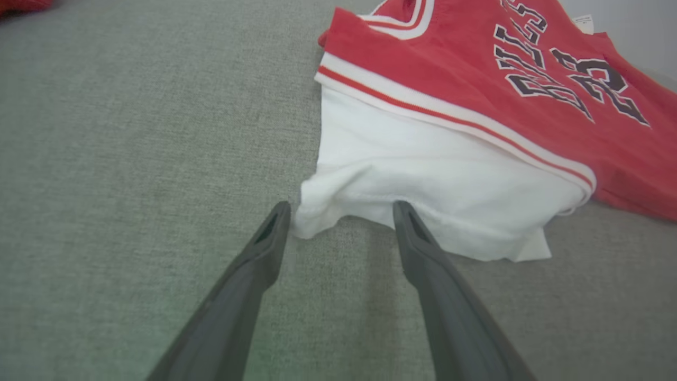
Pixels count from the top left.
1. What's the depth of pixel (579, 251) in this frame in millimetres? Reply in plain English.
Estimated at 134 mm.
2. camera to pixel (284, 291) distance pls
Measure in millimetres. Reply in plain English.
I'd say 102 mm.
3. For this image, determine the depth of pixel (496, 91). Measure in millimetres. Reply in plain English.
It's about 162 mm away.
